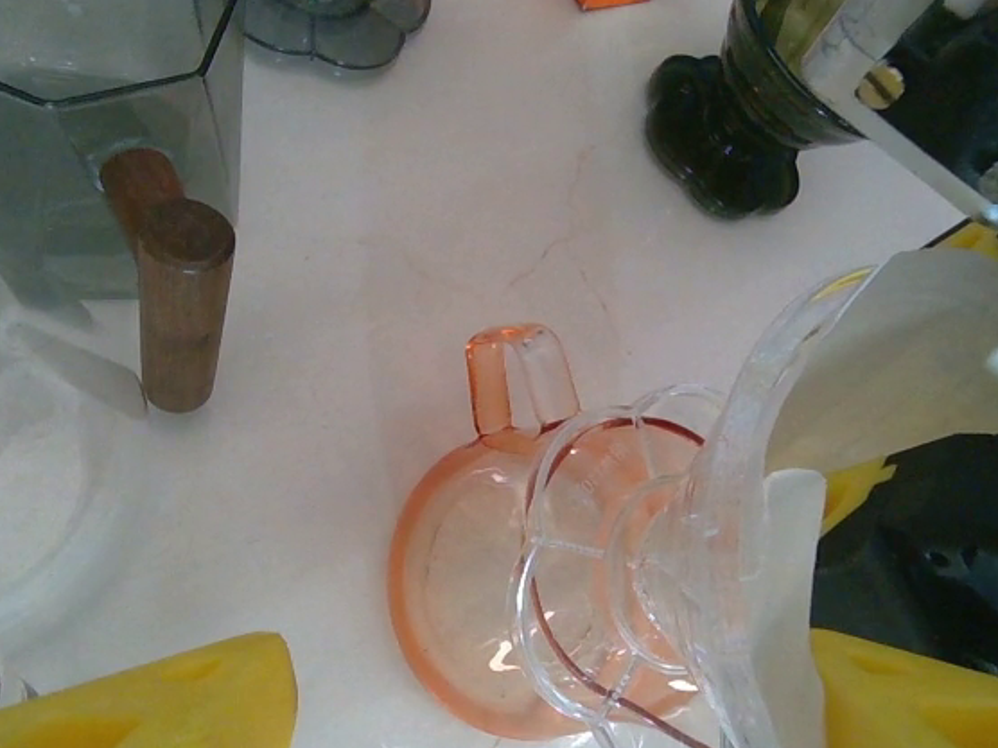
1. Starting a slow downward pan at the top of the picture, which would a viewer see before the other: the filter at (898, 352) or the grey jug at (110, 137)?
The grey jug.
2. In the camera image, the grey jug at (110, 137) is present on which side of the filter at (898, 352): left or right?
Left.
3. Measuring the wooden handle at (182, 298)'s sideways offset from the gripper along the camera's right-to-left axis, is it positive or negative?
Positive.
4. Hauling the wooden handle at (182, 298) over to the filter at (898, 352), which side of the wooden handle at (182, 298) is the trailing side, left or right?
Left.
5. If each object's y is its pixel distance from the top edge of the image, which is nearer zero, the filter at (898, 352) or the grey jug at (110, 137)?
The grey jug.
